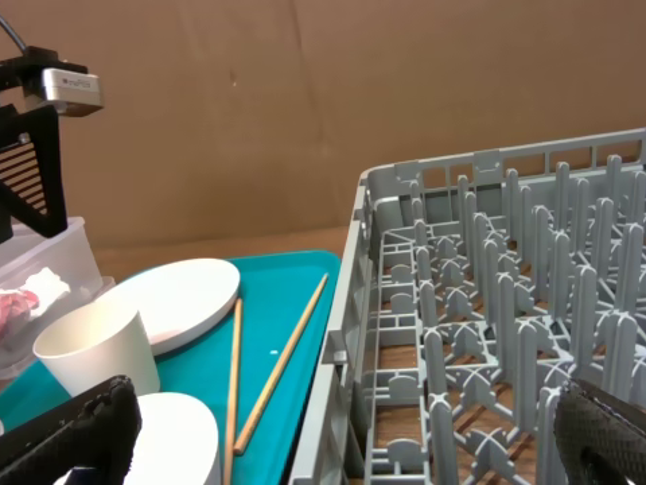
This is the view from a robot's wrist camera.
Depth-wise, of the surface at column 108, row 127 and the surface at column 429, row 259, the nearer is the surface at column 429, row 259.
